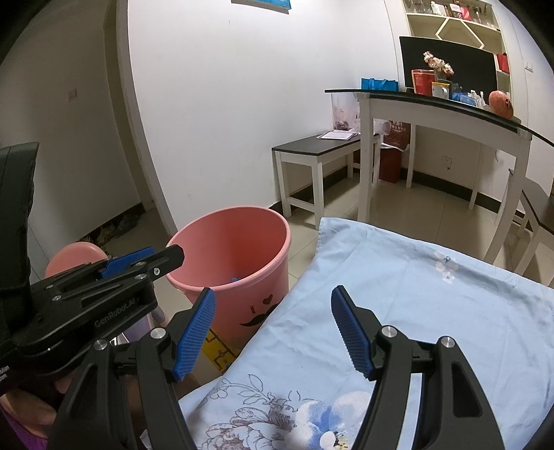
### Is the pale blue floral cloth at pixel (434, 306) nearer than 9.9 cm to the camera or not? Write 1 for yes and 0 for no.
0

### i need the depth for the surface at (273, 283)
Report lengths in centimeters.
30.7 cm

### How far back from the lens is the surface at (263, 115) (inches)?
40.3 in

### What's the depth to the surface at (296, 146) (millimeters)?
1124 mm

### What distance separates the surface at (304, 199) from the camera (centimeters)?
149.2 cm

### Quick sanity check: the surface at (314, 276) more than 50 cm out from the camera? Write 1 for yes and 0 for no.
0

